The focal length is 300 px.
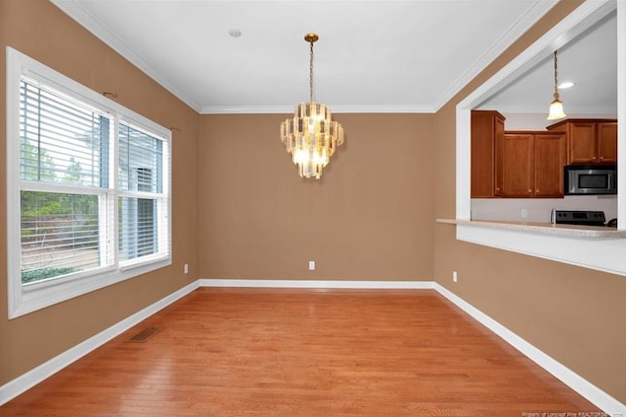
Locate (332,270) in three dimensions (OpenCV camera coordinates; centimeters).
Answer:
(30, 98, 479)

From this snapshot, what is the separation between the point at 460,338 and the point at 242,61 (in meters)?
3.62

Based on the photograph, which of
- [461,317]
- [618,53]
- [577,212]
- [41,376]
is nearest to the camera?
[618,53]

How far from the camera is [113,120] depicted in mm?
2925

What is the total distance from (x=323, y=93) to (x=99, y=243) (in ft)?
10.4

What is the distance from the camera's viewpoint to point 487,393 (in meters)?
2.07

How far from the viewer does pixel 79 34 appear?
8.26 feet

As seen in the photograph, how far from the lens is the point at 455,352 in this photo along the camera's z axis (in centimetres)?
266

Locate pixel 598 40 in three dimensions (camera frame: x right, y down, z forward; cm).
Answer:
(266, -156, 284)

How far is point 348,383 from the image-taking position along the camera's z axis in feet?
7.13

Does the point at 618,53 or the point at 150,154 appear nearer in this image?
the point at 618,53

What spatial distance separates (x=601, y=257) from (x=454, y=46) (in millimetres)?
2241

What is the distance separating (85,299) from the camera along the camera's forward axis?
258 centimetres

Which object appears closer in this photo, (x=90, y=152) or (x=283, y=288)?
(x=90, y=152)

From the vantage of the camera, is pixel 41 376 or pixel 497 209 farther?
pixel 497 209

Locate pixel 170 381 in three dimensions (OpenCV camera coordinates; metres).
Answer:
(-1.03, 1.25, 2.21)

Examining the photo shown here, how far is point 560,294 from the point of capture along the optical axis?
7.48 feet

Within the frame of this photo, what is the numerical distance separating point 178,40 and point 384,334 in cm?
349

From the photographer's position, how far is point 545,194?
448 centimetres

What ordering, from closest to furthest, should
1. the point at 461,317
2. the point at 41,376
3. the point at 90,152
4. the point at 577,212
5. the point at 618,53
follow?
1. the point at 618,53
2. the point at 41,376
3. the point at 90,152
4. the point at 461,317
5. the point at 577,212

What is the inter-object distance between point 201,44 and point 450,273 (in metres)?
4.08

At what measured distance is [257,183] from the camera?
4.84 meters

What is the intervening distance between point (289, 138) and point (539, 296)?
250 centimetres
